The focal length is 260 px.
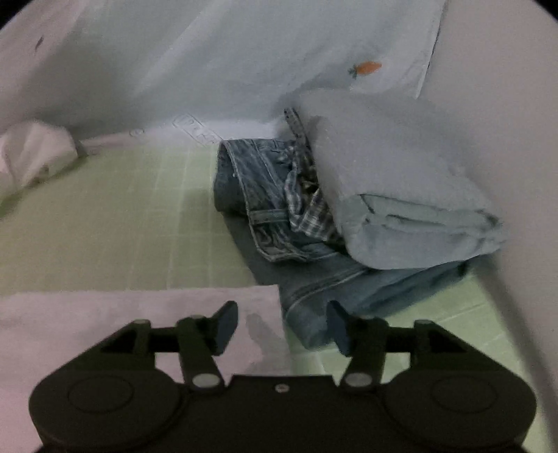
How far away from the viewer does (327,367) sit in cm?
17.9

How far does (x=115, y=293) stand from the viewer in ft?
0.629

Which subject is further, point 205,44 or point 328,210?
point 205,44

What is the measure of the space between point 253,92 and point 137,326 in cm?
43.2

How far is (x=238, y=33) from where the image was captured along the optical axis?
1.013 feet

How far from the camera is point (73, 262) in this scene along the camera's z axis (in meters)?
0.202

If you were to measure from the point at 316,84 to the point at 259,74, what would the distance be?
10.4 cm

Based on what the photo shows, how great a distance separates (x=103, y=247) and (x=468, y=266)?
437 mm

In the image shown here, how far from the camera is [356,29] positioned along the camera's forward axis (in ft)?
1.055

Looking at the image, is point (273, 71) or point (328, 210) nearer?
point (328, 210)

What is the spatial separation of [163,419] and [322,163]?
195 mm

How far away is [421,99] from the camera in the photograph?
381 mm

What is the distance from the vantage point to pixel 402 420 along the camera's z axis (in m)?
0.039

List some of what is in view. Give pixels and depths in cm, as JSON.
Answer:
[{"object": "folded jeans", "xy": [313, 278], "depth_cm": 20.8}, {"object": "folded light-blue garment", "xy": [401, 181], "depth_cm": 18.0}, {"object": "checked cloth", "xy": [306, 195], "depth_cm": 23.7}]

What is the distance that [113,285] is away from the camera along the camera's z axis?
0.647 feet

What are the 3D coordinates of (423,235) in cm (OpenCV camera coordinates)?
(12.4, -0.4, 20.7)

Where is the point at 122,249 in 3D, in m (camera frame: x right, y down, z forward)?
(-0.165, 0.010, 0.230)

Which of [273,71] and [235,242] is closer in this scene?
[235,242]
